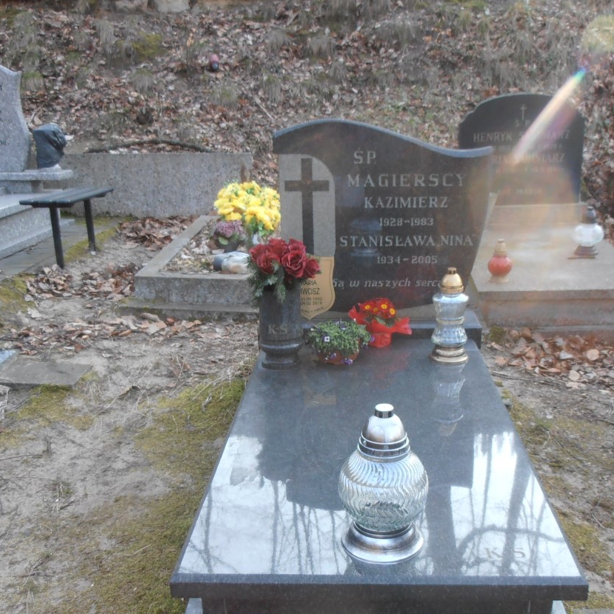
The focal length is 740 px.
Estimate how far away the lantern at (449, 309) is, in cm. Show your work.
Edge pixels: (450, 267), (450, 363)
Actual span: about 37.0 cm
Span in pixels = 363 - 267 = 96 px
Distance = focal length * actual span / span in pixels = 740 * 37.0 / 96 = 285.2 cm
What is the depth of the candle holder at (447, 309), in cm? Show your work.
Edge pixels: (449, 267), (449, 363)
Actual span: about 37.0 cm
Span in pixels = 363 - 267 = 96 px
Distance = focal length * actual span / span in pixels = 740 * 37.0 / 96 = 285.2 cm
